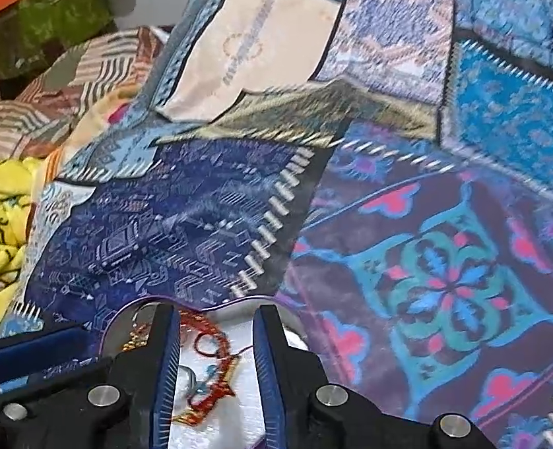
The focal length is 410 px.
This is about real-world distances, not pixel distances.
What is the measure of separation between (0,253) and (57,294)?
22.7cm

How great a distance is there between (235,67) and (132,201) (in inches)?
11.46

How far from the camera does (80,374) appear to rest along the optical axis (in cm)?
12.4

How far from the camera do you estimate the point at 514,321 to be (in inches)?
7.48

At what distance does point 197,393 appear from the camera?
0.557 feet

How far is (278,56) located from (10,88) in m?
1.526

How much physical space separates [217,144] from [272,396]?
244 mm

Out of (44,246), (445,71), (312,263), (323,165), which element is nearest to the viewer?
(312,263)

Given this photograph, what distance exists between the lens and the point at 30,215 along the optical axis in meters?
0.414

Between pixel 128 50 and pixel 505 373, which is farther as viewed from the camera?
pixel 128 50

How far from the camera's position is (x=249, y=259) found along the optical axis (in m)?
0.242

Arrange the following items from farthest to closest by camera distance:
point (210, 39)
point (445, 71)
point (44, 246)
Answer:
point (210, 39), point (445, 71), point (44, 246)

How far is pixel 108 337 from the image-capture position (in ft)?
0.601

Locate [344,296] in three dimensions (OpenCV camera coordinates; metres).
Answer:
(0.038, 0.039, 0.218)

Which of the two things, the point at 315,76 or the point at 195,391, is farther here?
the point at 315,76

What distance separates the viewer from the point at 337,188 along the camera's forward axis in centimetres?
25.1

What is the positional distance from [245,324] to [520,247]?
0.170m

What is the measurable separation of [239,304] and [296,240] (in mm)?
61

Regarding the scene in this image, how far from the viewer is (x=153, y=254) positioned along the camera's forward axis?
0.250 metres

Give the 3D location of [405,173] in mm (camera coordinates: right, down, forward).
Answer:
(84, -32, 254)

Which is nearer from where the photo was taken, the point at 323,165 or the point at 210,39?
the point at 323,165

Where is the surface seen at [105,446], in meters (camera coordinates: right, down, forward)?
(-0.030, 0.042, 0.062)

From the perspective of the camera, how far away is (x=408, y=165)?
26.0 cm
